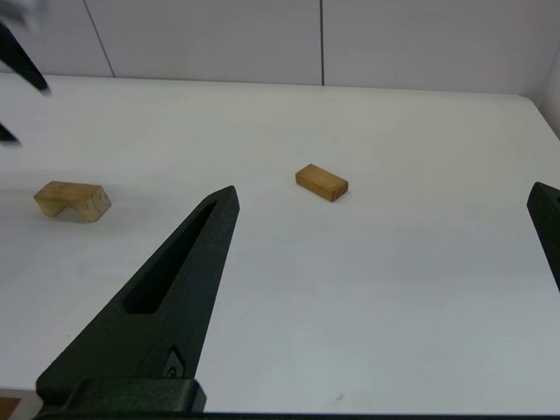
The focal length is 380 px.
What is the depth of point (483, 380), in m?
0.282
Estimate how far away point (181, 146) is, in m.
0.524
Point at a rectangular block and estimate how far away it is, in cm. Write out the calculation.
Position in the image: (314, 177)
Opposite edges: (300, 171), (343, 193)
Size in the image = sqrt((343 - 300)^2 + (193 - 171)^2) = 48 px
Physical size: about 5.9 cm
Depth = focal length * physical size / size in the image = 380 * 5.9 / 48 = 46.7 cm
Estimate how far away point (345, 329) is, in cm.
31.4
